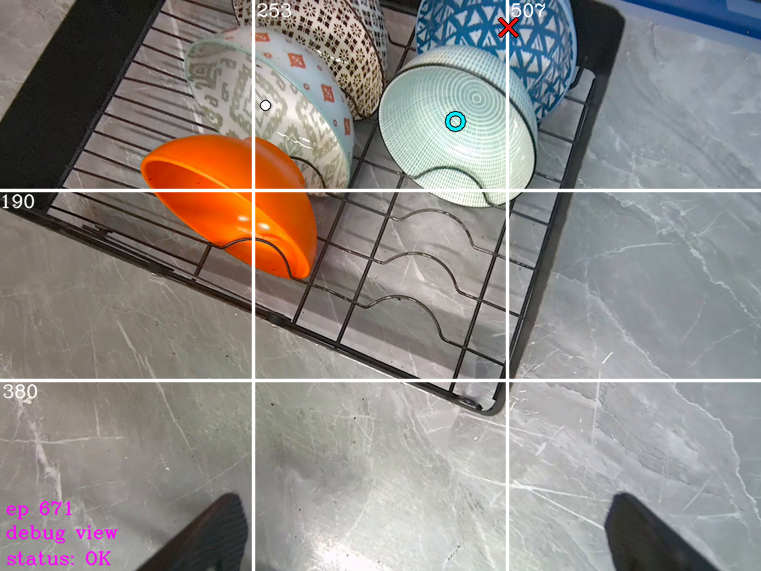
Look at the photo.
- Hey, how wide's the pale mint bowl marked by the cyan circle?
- My estimate is 10.5 centimetres.
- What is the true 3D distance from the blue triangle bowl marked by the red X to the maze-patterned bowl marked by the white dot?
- It comes to 19.2 centimetres.
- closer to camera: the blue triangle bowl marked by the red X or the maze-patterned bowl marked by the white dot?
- The nearer one is the blue triangle bowl.
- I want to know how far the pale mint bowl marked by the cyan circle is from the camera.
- It's about 26.2 centimetres away.
